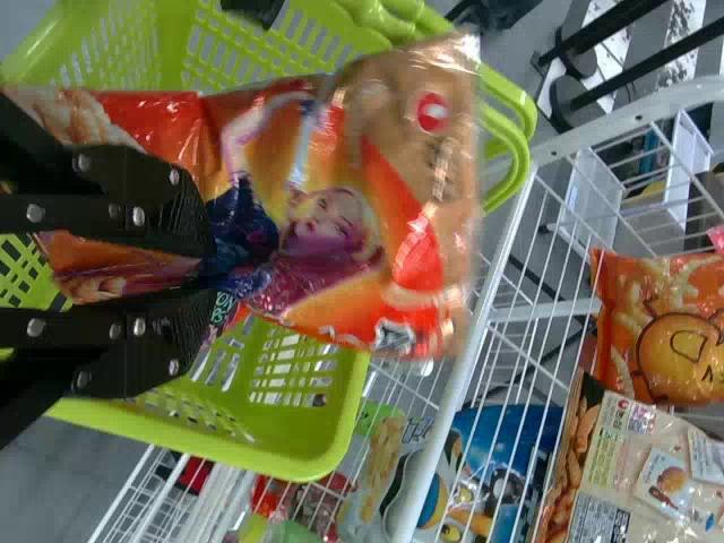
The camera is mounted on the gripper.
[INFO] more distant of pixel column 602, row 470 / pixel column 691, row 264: pixel column 691, row 264
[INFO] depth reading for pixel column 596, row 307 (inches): 17.7
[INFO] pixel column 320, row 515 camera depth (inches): 22.2
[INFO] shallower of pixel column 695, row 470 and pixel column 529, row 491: pixel column 695, row 470
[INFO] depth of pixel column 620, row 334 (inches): 16.2
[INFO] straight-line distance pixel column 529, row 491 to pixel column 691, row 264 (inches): 10.3
